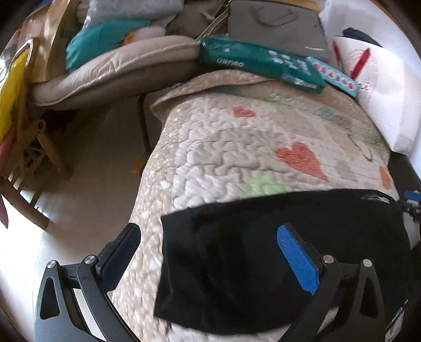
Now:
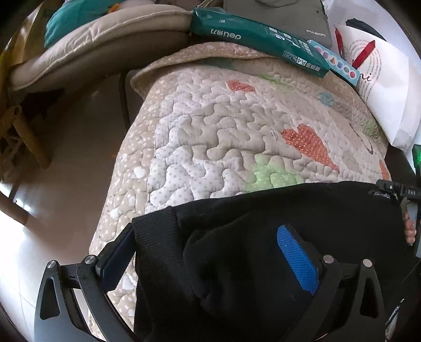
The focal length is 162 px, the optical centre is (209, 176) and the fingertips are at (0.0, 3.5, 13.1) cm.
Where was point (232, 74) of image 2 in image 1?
[237, 100]
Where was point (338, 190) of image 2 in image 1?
[331, 197]
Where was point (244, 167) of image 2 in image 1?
[243, 180]
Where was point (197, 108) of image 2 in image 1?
[208, 135]
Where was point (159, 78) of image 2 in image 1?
[175, 105]
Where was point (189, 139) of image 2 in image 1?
[202, 160]
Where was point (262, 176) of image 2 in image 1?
[257, 187]
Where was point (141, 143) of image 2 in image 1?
[165, 163]
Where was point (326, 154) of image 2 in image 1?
[317, 166]
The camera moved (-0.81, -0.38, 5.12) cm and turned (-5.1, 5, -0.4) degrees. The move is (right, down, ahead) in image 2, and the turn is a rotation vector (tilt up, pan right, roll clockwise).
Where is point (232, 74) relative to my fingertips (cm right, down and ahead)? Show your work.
Match in image 1: (237, 100)
Lens distortion: too large to triangulate
Depth by eye ≈ 23.8 cm
Right of the camera ≈ 4.1 cm
Down from the camera ≈ -17.7 cm
Offset = (right, down, depth) − fingertips = (4.1, -17.7, 23.8) − (0.0, 3.5, 13.1) = (4.1, -21.2, 10.7) cm
Between the fingers? no
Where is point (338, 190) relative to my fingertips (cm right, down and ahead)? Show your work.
Match in image 1: (331, 197)
Lens distortion: too large to triangulate
Depth by eye ≈ 13.7 cm
Right of the camera ≈ 14.4 cm
Down from the camera ≈ 1.5 cm
Offset = (right, down, depth) − fingertips = (14.4, 1.5, 13.7) − (0.0, 3.5, 13.1) = (14.4, -2.0, 0.6) cm
Between the fingers? no
